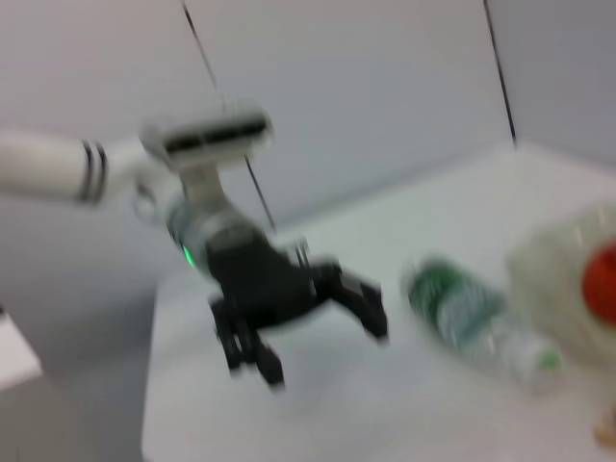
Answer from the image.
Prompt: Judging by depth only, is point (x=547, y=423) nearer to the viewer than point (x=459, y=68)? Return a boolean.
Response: true

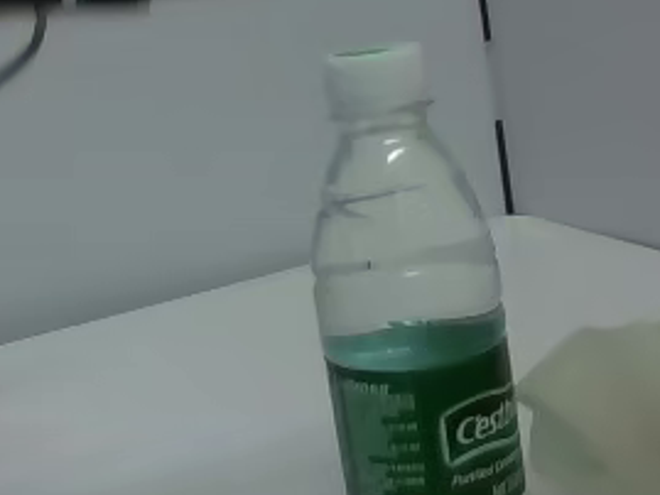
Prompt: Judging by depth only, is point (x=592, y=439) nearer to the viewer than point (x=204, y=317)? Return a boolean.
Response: true

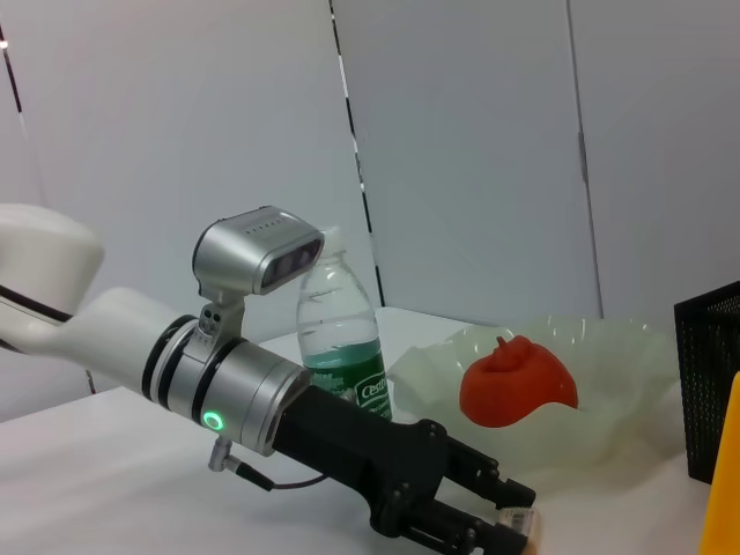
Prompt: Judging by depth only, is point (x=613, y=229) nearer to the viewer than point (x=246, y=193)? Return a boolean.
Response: true

